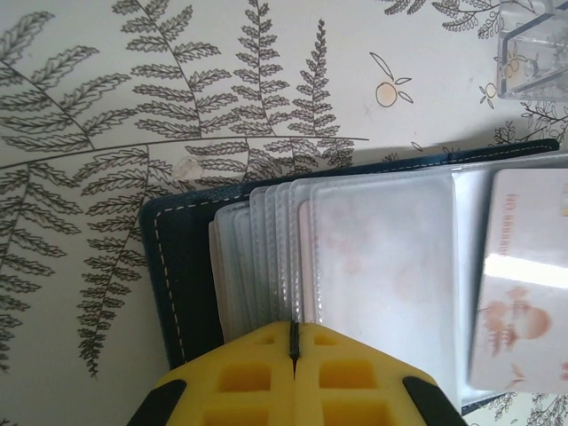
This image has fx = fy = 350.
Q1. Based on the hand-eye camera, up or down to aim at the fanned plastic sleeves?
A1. up

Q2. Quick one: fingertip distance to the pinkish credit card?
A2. 8.1 centimeters

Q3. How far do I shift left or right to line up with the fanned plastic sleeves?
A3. 0.7 centimeters to the left

